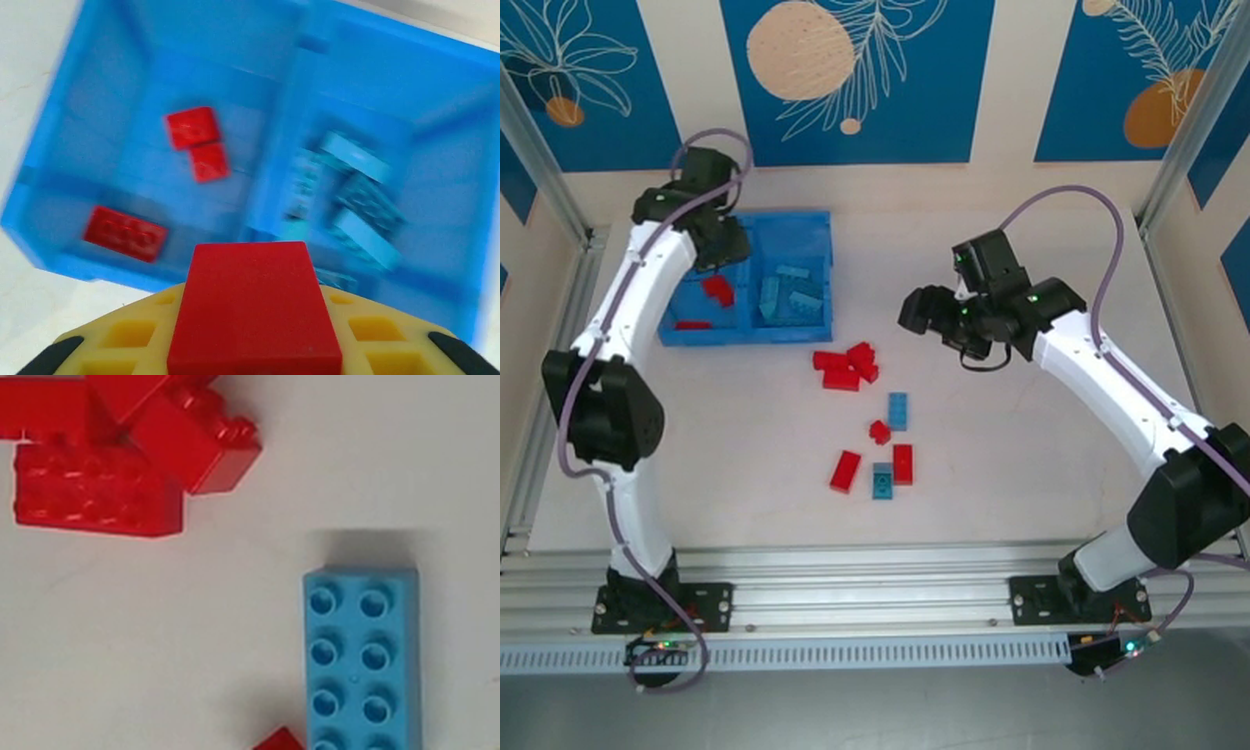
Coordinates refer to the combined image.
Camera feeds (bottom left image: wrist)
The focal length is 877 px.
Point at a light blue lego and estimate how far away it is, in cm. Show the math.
Pixel: (365, 671)
Edges: (304, 677), (417, 674)
Apparent span = √((417 − 304)² + (677 − 674)²) = 113 px
Actual span ≈ 3.4 cm
Distance = focal length × actual span / apparent span = 877 × 3.4 / 113 = 26.4 cm
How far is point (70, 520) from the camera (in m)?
0.32
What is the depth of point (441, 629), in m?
0.27
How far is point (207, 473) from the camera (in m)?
0.28
